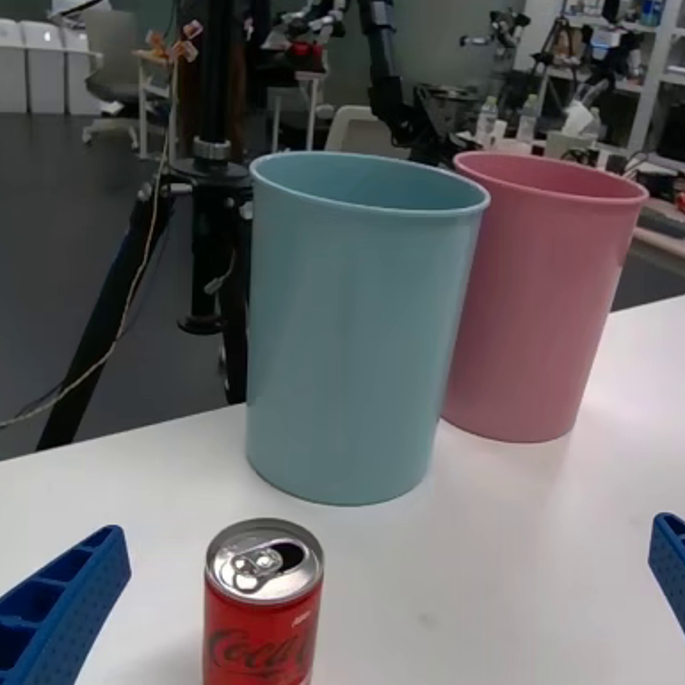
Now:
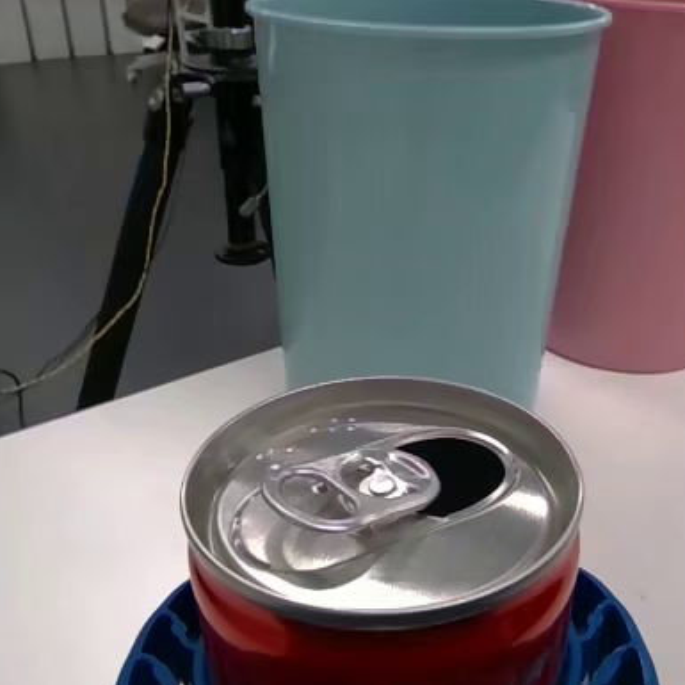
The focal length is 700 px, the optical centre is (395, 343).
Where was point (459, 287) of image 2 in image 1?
[378, 368]
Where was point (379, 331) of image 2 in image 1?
[321, 395]
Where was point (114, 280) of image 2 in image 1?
[89, 339]
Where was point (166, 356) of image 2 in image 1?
[101, 412]
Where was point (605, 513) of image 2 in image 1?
[472, 536]
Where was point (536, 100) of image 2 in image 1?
[434, 254]
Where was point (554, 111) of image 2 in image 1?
[446, 260]
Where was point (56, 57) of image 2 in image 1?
[12, 111]
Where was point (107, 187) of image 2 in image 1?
[55, 244]
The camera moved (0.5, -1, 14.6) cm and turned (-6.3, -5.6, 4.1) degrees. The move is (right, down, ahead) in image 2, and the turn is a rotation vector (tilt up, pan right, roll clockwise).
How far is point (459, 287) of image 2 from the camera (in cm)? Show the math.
In image 1: (378, 368)
Lens distortion: small
Corrected for the turn = (378, 368) rotated by (6.3, 5.6, -4.1) degrees = (446, 290)
Disparity in x = 446 − 459 = -13 px
Pixels from centre = 446 − 395 = 51 px
Depth = (focal length × move right − pixels from centre × move ahead) / disparity = (700 × 0.5 − 51 × 14.6) / (-13) = (350 − 744.6) / (-13) = -394.6 / (-13) = 30.4 cm
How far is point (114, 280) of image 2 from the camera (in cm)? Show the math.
In image 1: (89, 339)
Lens distortion: small
Corrected for the turn = (89, 339) rotated by (6.3, 5.6, -4.1) degrees = (164, 282)
Disparity in x = 164 − 114 = 50 px
Pixels from centre = 164 − 395 = -231 px
Depth = (focal length × move right − pixels from centre × move ahead) / disparity = (700 × 0.5 − (-231) × 14.6) / 50 = (350 − (-3372.6)) / 50 = 3722.6 / 50 = 74.5 cm
